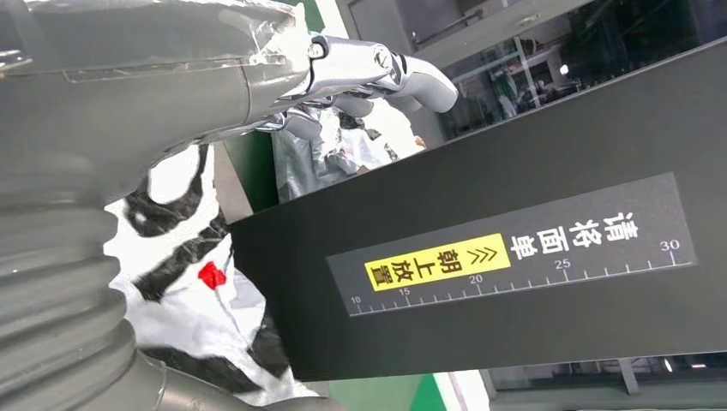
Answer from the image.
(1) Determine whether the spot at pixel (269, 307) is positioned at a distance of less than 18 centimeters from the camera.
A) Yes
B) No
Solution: B)
